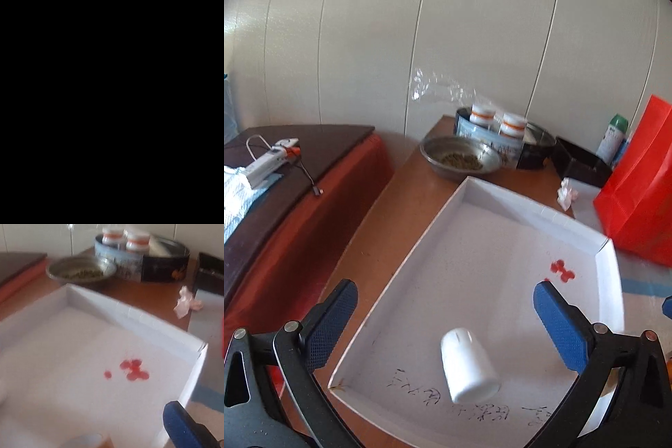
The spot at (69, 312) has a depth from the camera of 34.5 cm.
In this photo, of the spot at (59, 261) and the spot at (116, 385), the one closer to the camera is the spot at (116, 385).
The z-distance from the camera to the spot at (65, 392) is 22.7 cm.
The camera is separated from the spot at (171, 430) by 9.9 cm.
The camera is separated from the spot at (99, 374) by 25.1 cm.
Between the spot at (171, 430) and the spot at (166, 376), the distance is 16.1 cm.
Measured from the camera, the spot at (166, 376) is 25.6 cm away.
